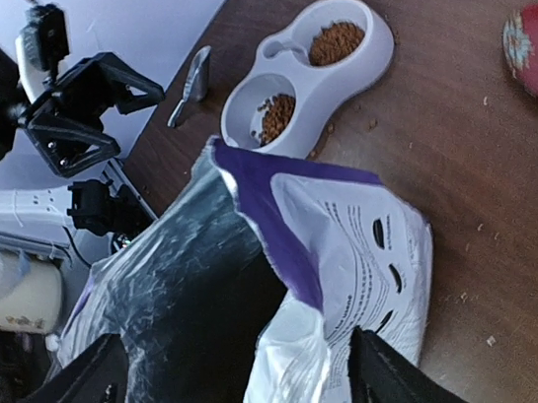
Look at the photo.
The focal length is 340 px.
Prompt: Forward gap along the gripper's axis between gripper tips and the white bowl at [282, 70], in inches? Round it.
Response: 16 in

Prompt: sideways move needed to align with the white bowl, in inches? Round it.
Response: 3 in right

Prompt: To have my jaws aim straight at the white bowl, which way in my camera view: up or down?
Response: up

